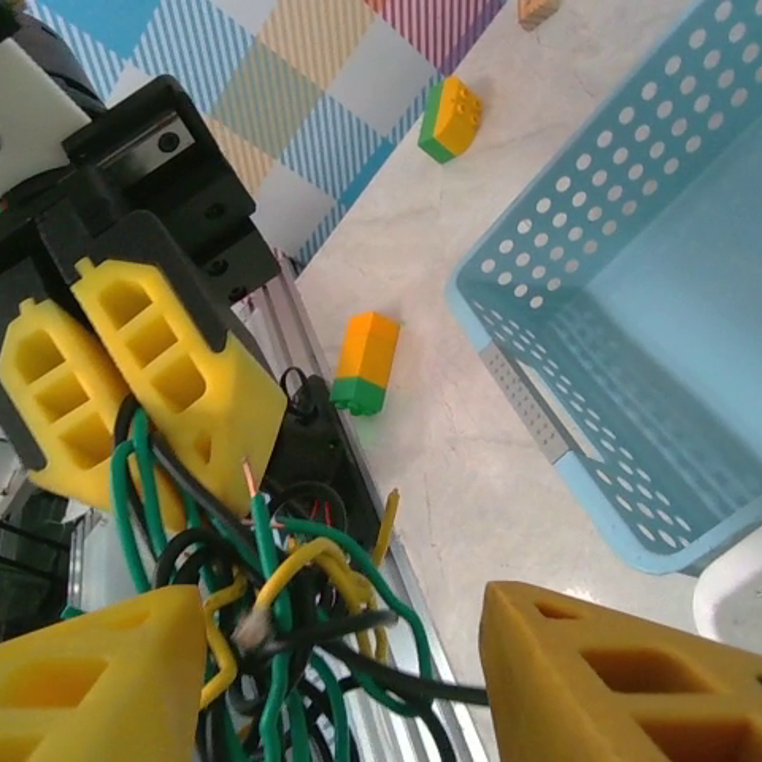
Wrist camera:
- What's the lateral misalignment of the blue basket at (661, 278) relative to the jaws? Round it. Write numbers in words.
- Right eighteen centimetres.
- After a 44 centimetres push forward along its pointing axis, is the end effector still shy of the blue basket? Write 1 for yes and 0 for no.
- 0
